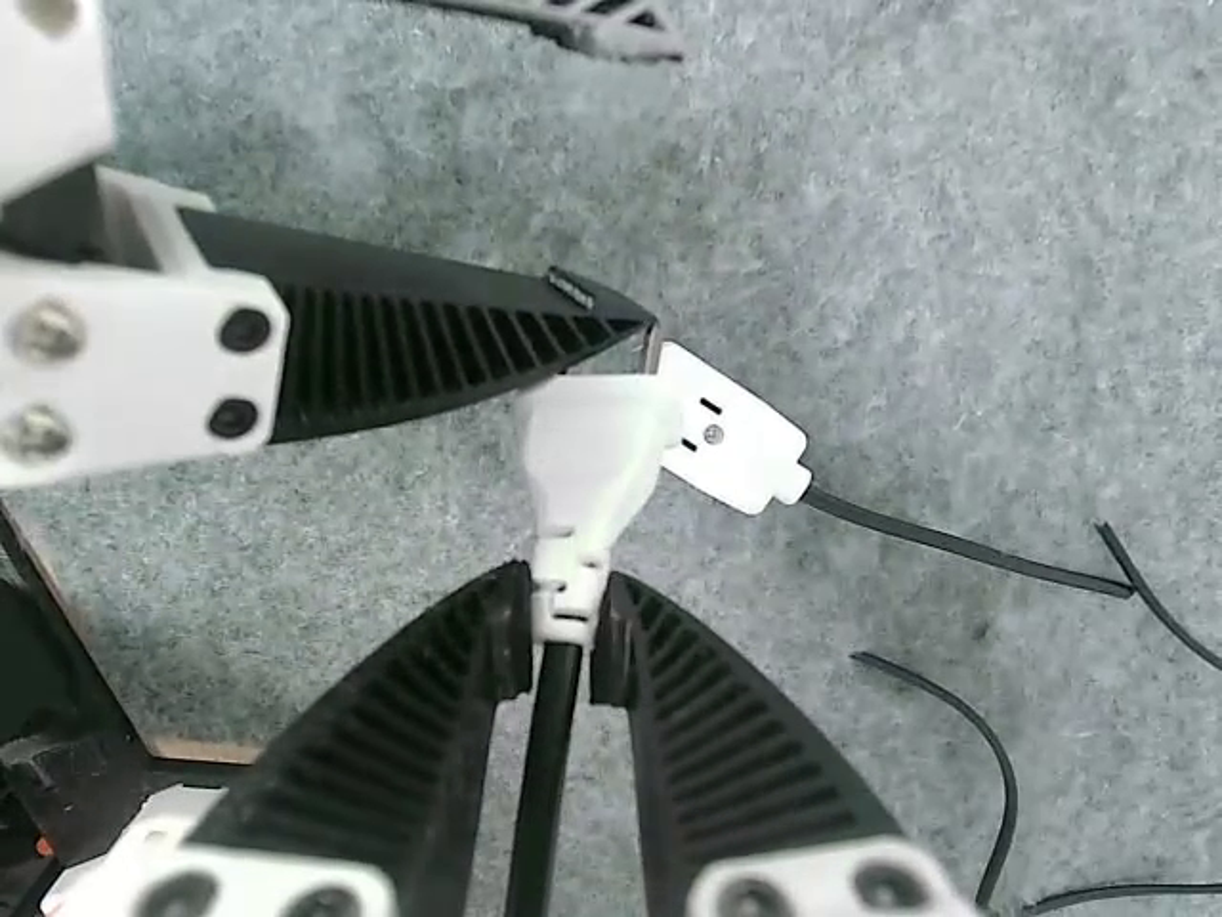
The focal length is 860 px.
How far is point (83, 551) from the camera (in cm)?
24.2
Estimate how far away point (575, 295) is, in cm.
13.1
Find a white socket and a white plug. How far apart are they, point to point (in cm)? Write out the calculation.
White socket: at (736, 444), depth ≈ 23.7 cm
White plug: at (590, 455), depth ≈ 12.0 cm
Offset in the image plane ≈ 3.5 cm
Depth offset = 23.7 - 12.0 = 11.7 cm
Distance = √(offset in the image plane² + depth offset²) = √(3.5² + 11.7²) = 12.2 cm
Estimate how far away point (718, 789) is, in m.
0.09
